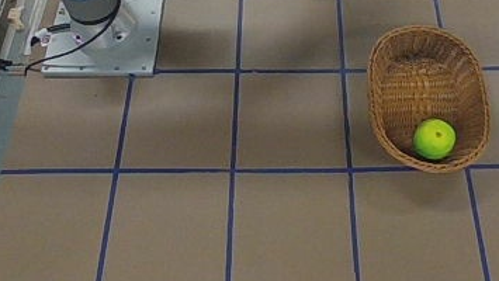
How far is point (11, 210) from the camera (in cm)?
102.5
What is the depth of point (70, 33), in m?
1.197
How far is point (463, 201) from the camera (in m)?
1.025
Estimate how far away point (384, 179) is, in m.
1.053
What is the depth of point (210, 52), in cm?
121.1
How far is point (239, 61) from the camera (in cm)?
119.5
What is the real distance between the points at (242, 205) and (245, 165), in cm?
8.6
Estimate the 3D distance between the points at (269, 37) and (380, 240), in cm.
52.7
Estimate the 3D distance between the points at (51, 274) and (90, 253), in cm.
7.6
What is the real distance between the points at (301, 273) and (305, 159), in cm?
22.7
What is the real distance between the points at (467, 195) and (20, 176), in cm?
90.3
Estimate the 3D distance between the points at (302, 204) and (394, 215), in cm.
18.0
